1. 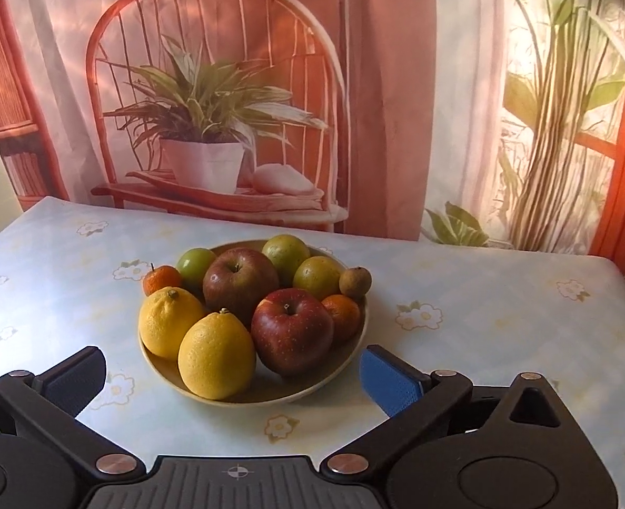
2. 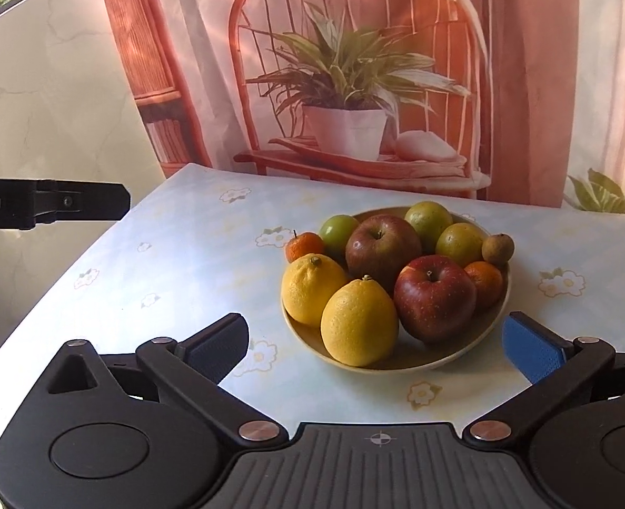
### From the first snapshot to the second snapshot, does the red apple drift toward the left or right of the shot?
right

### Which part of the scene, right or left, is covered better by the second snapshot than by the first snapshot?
left

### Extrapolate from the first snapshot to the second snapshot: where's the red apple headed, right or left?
right

